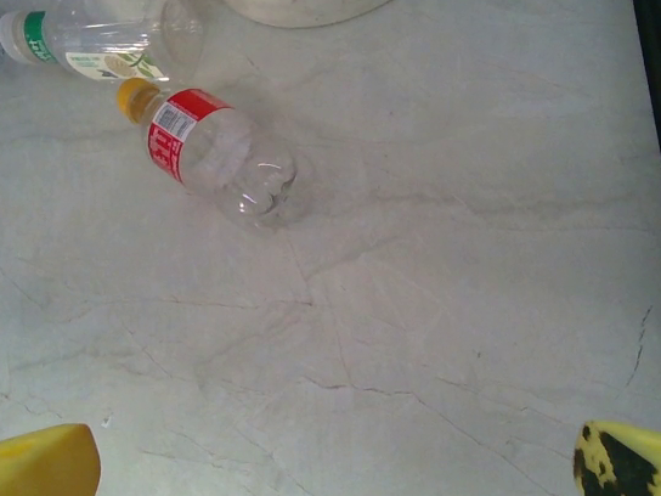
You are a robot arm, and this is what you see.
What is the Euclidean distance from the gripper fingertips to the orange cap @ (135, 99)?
The fingertips are 317 millimetres from the orange cap @ (135, 99).
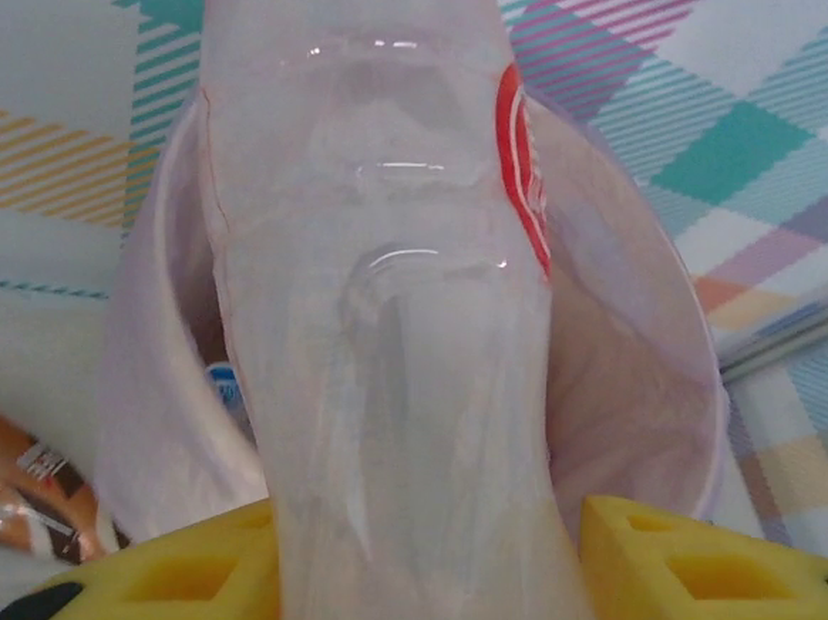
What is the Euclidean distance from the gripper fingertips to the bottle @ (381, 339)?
The fingertips are 37 millimetres from the bottle @ (381, 339).
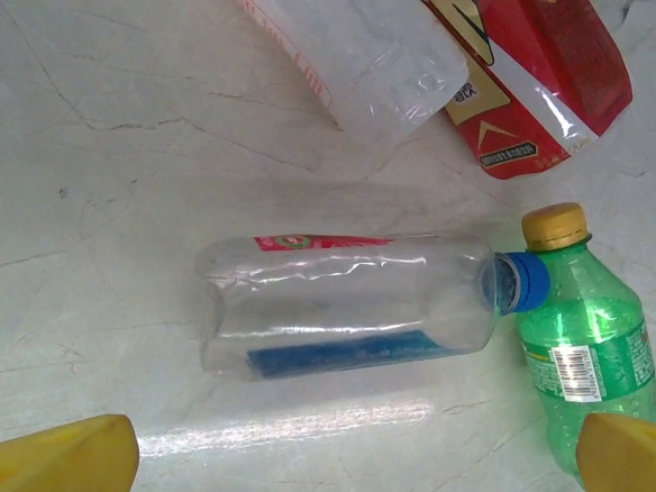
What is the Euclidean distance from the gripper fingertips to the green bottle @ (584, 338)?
The fingertips are 163 millimetres from the green bottle @ (584, 338).
